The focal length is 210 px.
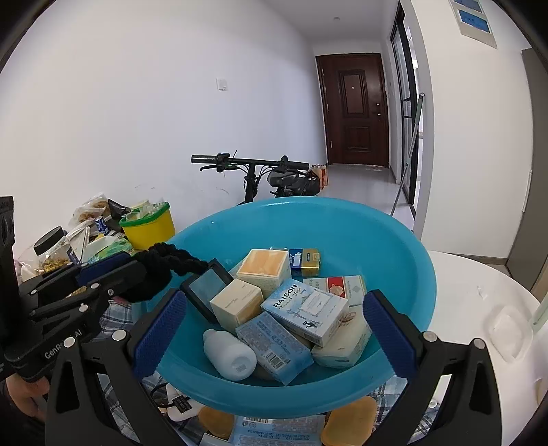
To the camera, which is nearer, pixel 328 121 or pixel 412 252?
pixel 412 252

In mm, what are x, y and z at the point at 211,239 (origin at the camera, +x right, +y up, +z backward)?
(-102, -16, -339)

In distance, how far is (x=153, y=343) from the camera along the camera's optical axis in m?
0.07

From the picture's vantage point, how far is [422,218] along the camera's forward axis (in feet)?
4.06

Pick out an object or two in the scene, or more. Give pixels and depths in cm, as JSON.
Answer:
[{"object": "blue basin", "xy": [404, 247], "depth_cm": 21.4}]

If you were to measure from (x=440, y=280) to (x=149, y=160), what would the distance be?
3.376ft

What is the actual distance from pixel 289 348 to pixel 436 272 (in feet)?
0.94

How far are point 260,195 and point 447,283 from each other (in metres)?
1.53

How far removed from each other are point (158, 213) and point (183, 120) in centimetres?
69.6

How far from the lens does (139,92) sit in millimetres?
616

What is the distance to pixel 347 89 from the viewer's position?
296.7 centimetres

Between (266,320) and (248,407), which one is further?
(266,320)

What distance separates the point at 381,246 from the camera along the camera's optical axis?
0.844 ft

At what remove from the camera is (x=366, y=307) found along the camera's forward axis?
9.7 cm

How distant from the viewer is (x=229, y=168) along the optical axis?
0.76m

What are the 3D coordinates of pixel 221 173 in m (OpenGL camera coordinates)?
(-0.310, 0.344, -1.225)

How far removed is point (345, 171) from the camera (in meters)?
3.51

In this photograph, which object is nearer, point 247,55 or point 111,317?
point 111,317
